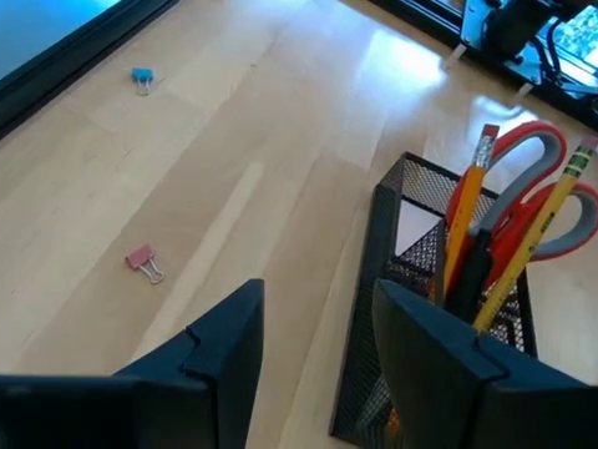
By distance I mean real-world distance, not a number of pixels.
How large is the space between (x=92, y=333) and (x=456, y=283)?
19.6cm

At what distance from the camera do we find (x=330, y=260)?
30.1 centimetres

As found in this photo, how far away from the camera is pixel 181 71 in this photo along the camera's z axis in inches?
13.76

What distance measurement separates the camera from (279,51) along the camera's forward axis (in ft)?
1.367

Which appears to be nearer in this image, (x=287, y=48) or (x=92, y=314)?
(x=92, y=314)

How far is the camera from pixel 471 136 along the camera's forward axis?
461mm

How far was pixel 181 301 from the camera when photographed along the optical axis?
24.3 cm

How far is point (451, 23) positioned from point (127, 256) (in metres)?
0.560

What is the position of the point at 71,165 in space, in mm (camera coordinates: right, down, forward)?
(-153, -40, 264)

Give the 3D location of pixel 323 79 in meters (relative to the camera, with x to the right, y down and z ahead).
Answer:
(0.024, -0.150, 0.419)

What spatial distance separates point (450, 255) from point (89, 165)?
0.771 feet

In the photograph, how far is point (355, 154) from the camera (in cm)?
37.5

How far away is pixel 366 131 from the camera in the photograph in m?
0.398

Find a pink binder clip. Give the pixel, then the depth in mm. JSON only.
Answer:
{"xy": [142, 261], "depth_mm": 247}

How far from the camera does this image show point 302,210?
316mm

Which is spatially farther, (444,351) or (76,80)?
(76,80)

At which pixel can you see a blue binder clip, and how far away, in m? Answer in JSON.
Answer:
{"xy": [142, 79], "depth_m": 0.326}

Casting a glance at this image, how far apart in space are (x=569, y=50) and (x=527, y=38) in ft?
0.433

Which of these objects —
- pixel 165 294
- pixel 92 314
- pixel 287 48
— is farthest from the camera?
pixel 287 48
